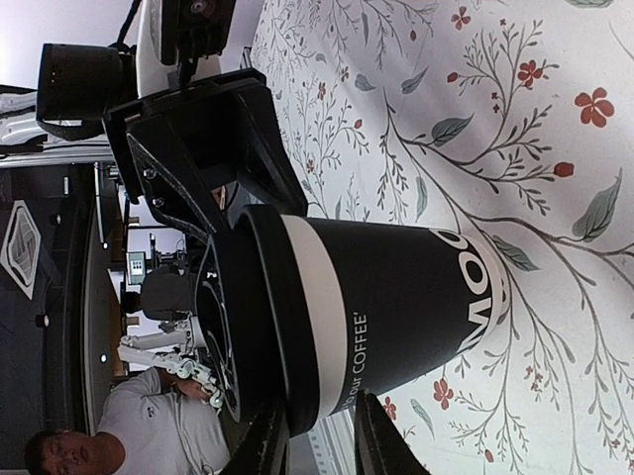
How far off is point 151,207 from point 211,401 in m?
1.023

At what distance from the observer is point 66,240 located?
3024mm

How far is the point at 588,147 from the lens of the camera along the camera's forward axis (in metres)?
0.098

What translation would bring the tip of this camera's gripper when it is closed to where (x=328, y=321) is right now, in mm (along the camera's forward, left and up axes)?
(-4, -1, 29)

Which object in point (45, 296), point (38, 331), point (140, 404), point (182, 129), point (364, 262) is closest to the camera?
point (364, 262)

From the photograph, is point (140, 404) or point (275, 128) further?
point (140, 404)

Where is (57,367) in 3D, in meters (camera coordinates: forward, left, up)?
(2.551, 2.658, -1.354)

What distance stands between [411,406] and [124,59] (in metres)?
0.309

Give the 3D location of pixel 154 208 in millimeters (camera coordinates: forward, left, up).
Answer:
(174, 92, 15)

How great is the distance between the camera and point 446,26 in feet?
0.520

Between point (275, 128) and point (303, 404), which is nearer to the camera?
point (303, 404)

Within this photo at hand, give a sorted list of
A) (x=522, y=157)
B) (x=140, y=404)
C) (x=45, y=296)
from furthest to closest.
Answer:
(x=45, y=296)
(x=140, y=404)
(x=522, y=157)

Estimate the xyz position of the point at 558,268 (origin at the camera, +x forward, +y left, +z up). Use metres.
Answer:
(0.115, -0.099, -0.014)

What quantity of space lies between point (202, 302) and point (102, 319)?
383.3 centimetres

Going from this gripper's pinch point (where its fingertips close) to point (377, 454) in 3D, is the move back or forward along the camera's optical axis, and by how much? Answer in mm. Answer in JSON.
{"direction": "back", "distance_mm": 34}

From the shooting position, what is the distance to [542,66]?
0.111 meters

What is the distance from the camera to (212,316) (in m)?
0.115

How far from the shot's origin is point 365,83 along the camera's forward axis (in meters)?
0.239

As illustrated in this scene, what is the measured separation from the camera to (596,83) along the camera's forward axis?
0.090 m

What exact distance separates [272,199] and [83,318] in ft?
12.438

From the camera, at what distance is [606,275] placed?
94 mm

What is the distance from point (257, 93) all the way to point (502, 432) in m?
0.221

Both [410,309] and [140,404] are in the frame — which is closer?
[410,309]

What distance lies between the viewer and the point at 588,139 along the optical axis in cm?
9.8

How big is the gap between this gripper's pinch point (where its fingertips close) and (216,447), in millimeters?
1058

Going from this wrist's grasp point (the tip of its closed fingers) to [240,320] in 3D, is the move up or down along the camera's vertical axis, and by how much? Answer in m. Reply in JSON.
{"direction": "up", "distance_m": 0.030}

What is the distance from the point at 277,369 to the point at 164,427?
3.514 ft
